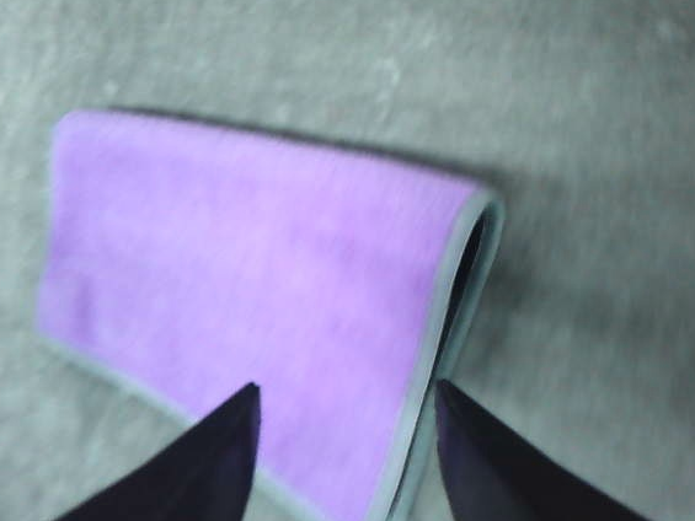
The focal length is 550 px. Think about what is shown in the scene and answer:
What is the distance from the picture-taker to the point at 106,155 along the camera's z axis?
10.44 inches

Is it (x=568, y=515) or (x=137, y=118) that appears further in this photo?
(x=137, y=118)

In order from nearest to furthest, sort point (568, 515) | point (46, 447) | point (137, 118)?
1. point (568, 515)
2. point (137, 118)
3. point (46, 447)

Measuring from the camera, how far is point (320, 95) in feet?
0.733

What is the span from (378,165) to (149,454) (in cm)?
17.2

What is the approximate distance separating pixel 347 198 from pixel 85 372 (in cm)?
18.3

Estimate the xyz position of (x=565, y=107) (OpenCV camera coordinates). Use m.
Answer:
(0.066, -0.046, 0.170)

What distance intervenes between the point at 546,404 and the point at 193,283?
0.494 feet

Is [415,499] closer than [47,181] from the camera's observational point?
Yes

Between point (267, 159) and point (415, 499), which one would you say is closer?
point (415, 499)

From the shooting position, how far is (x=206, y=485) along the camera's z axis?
8.7cm

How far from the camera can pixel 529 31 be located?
0.586 feet

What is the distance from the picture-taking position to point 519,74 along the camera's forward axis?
0.587 ft

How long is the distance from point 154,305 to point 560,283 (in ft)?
0.572

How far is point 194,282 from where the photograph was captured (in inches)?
9.47

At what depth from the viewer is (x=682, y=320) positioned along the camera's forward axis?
0.148 metres

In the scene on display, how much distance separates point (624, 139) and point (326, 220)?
9.7 centimetres

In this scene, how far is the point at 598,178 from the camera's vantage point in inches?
6.41

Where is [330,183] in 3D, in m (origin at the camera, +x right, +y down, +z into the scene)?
(-0.006, -0.028, 0.199)

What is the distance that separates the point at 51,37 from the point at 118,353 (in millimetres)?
208

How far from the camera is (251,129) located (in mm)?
243

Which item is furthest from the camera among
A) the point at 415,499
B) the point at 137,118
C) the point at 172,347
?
the point at 137,118

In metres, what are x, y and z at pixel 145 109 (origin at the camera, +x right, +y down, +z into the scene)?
(-0.102, -0.076, 0.282)
